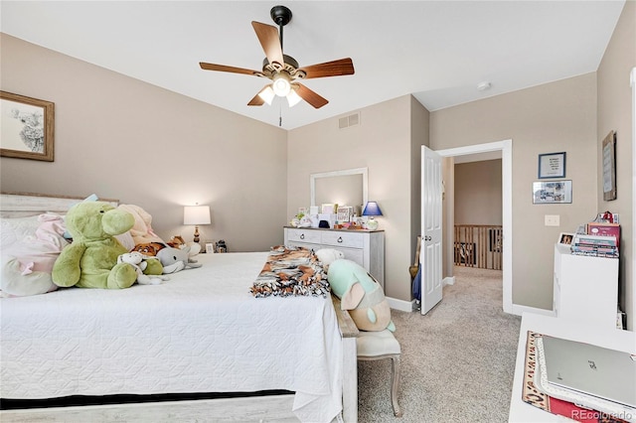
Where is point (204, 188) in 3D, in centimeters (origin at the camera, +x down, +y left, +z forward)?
(-32, 158, 354)

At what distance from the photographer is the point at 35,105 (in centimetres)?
229

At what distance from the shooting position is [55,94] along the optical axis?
2406mm

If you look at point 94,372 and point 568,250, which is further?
point 568,250

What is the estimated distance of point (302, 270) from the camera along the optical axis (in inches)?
66.6

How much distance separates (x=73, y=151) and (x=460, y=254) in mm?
6887

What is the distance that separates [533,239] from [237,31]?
3.74 meters

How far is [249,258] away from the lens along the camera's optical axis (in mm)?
2402

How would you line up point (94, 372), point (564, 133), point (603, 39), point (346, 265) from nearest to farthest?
point (94, 372)
point (346, 265)
point (603, 39)
point (564, 133)

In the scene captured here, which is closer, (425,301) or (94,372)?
(94,372)

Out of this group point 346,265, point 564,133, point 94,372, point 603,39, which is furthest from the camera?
point 564,133

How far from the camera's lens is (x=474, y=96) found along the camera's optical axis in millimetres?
3221

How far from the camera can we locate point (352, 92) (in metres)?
3.16

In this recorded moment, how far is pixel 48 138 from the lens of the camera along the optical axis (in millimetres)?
2363

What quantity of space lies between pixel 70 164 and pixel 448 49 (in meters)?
3.75

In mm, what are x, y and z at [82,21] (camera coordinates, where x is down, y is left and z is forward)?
(-1510, 1865, 2016)

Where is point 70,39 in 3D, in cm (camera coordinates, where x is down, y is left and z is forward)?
(-151, 218, 223)

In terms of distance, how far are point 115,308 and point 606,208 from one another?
147 inches

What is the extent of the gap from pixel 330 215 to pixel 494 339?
236 cm

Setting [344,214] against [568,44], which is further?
[344,214]

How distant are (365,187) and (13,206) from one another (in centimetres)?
350

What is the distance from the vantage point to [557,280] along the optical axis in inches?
80.6

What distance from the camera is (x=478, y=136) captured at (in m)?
3.30
